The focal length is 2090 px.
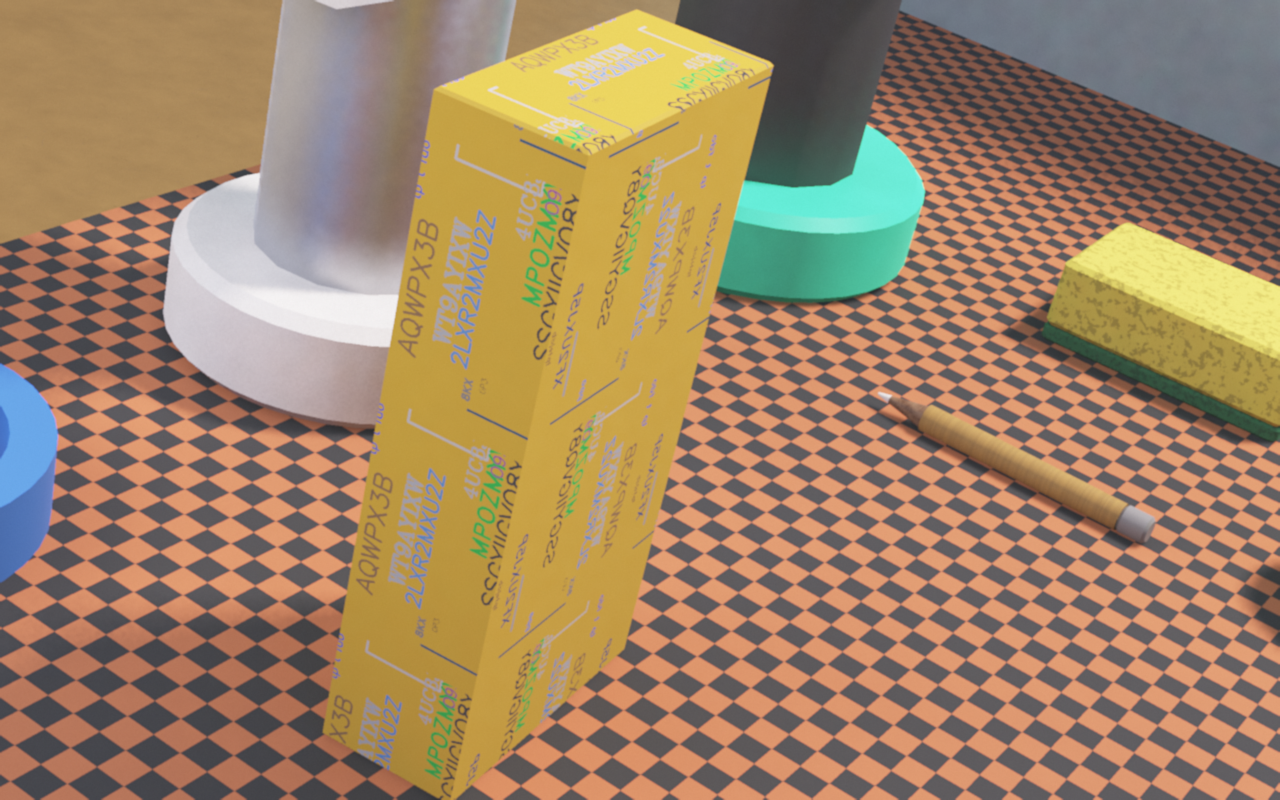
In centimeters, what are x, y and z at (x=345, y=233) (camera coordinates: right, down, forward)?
(-8.8, -5.0, 62.3)

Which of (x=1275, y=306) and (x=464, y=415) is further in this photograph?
(x=1275, y=306)

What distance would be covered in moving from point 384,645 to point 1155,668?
245 mm

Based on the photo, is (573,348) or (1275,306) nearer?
(573,348)

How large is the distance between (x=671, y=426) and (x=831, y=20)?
0.883ft

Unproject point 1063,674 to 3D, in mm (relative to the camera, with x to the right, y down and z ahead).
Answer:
(121, 78, 598)

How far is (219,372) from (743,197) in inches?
8.58

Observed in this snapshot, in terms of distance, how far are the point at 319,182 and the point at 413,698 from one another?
19.1 cm

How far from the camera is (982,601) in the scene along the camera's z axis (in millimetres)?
623

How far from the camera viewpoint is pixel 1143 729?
1.912ft

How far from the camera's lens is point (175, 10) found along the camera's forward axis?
104.39 inches

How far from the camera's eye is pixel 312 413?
62.5 centimetres

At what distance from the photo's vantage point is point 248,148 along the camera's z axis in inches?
92.16

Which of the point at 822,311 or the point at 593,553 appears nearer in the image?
the point at 593,553

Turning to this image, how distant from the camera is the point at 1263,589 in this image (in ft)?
2.177

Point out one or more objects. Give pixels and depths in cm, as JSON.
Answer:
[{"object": "pen", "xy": [1027, 469], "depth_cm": 68.4}]

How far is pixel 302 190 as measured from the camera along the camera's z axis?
2.039 ft

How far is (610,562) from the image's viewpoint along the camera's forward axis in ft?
1.720
